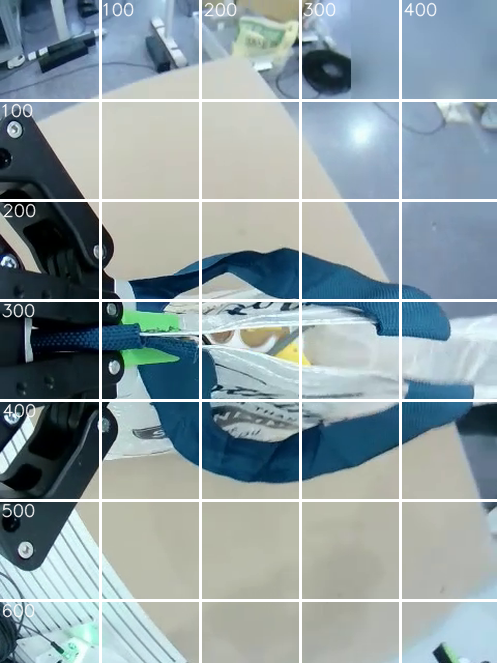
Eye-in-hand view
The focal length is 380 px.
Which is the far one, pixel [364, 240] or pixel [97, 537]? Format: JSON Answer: {"answer": "pixel [364, 240]"}
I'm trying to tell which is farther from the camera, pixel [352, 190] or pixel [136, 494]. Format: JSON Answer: {"answer": "pixel [352, 190]"}
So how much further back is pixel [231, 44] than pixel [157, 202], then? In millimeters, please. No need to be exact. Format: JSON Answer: {"answer_mm": 1031}
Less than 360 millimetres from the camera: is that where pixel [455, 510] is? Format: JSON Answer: {"answer": false}
